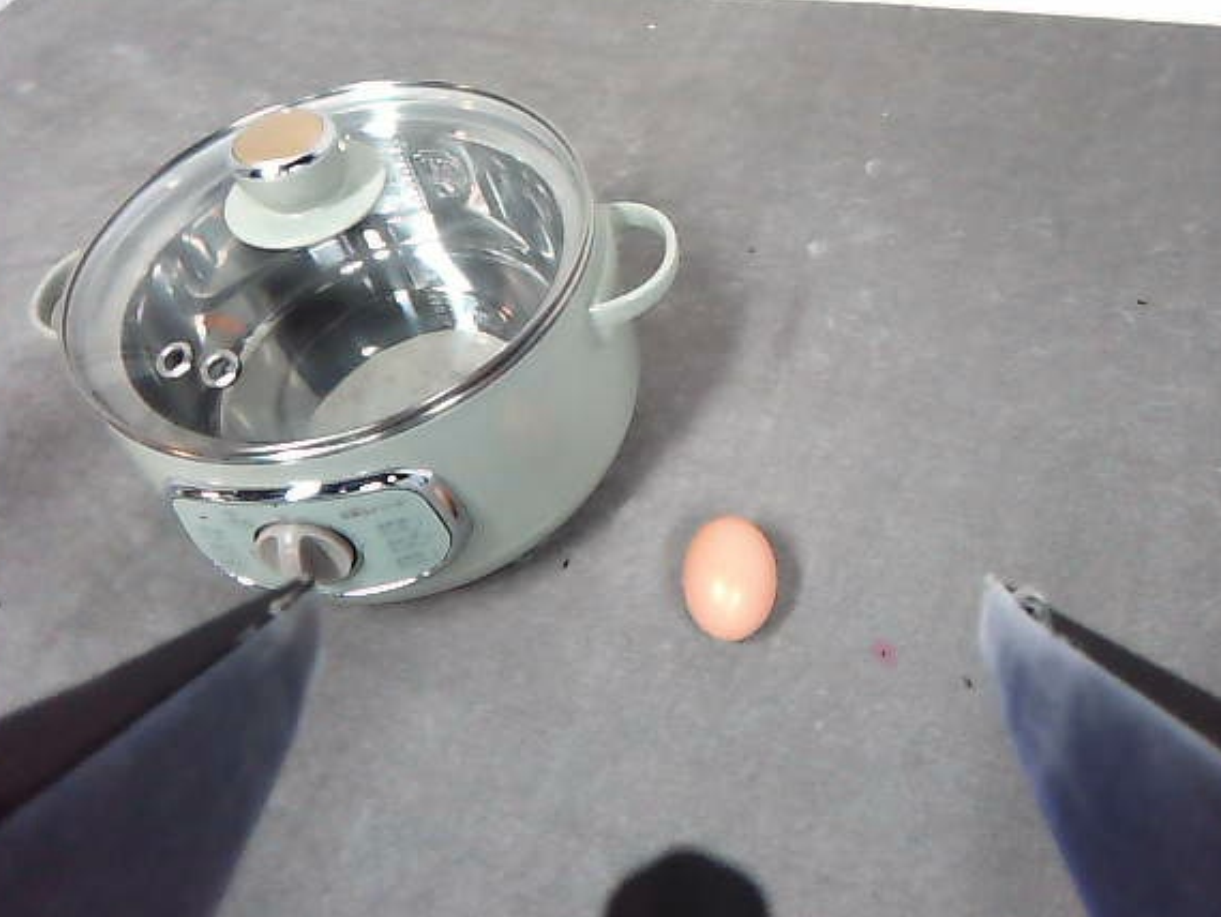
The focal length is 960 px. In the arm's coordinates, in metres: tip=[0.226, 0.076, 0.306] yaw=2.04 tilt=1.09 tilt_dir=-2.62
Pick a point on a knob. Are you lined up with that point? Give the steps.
Knob: pixel (294, 549)
Spot straight below the gripper: below the picture
Gap right in the picture ~ -0.169 m
Gap up in the picture ~ 0.144 m
Picture right, in the arm's axes = (cos(yaw), sin(yaw)) = (cos(2.04), sin(2.04)) = (-0.452, 0.892)
Picture up, in the arm's axes = (-sin(yaw), cos(yaw)) = (-0.892, -0.452)
Move = gap right * picture right + gap up * picture up = -0.169 * (-0.452, 0.892) + 0.144 * (-0.892, -0.452) = (-0.052, -0.216) m
Target = tip + move = (0.226, 0.076) + (-0.052, -0.216) = (0.174, -0.140) m
Distance to move = sqrt((-0.052)**2 + (-0.216)**2) = 0.222 m
Lined up (within 0.02 m)? 0.222 >= 0.02, so no
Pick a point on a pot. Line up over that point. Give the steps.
Pot: pixel (350, 331)
Spot straight below the gripper: below the picture
Gap right in the picture ~ -0.199 m
Gap up in the picture ~ 0.313 m
Picture right, in the arm's axes = (cos(yaw), sin(yaw)) = (cos(2.04), sin(2.04)) = (-0.452, 0.892)
Picture up, in the arm's axes = (-sin(yaw), cos(yaw)) = (-0.892, -0.452)
Move = gap right * picture right + gap up * picture up = -0.199 * (-0.452, 0.892) + 0.313 * (-0.892, -0.452) = (-0.189, -0.319) m
Target = tip + move = (0.226, 0.076) + (-0.189, -0.319) = (0.037, -0.243) m
Distance to move = sqrt((-0.189)**2 + (-0.319)**2) = 0.371 m
Lined up to begin with (within 0.02 m)? 0.371 >= 0.02, so no
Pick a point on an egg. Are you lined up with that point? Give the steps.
Egg: pixel (731, 562)
Spot straight below the gripper: below the picture
Gap right in the picture ~ 0.003 m
Gap up in the picture ~ 0.163 m
Picture right, in the arm's axes = (cos(yaw), sin(yaw)) = (cos(2.04), sin(2.04)) = (-0.452, 0.892)
Picture up, in the arm's axes = (-sin(yaw), cos(yaw)) = (-0.892, -0.452)
Move = gap right * picture right + gap up * picture up = 0.003 * (-0.452, 0.892) + 0.163 * (-0.892, -0.452) = (-0.147, -0.071) m
Target = tip + move = (0.226, 0.076) + (-0.147, -0.071) = (0.079, 0.005) m
Distance to move = sqrt((-0.147)**2 + (-0.071)**2) = 0.163 m
Lined up (within 0.02 m)? 0.163 >= 0.02, so no
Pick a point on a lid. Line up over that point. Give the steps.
Lid: pixel (354, 251)
Spot straight below the gripper: below the picture
Gap right in the picture ~ -0.186 m
Gap up in the picture ~ 0.329 m
Picture right, in the arm's axes = (cos(yaw), sin(yaw)) = (cos(2.04), sin(2.04)) = (-0.452, 0.892)
Picture up, in the arm's axes = (-sin(yaw), cos(yaw)) = (-0.892, -0.452)
Move = gap right * picture right + gap up * picture up = -0.186 * (-0.452, 0.892) + 0.329 * (-0.892, -0.452) = (-0.209, -0.315) m
Target = tip + move = (0.226, 0.076) + (-0.209, -0.315) = (0.017, -0.239) m
Distance to move = sqrt((-0.209)**2 + (-0.315)**2) = 0.378 m
Lined up to begin with (within 0.02 m)? 0.378 >= 0.02, so no
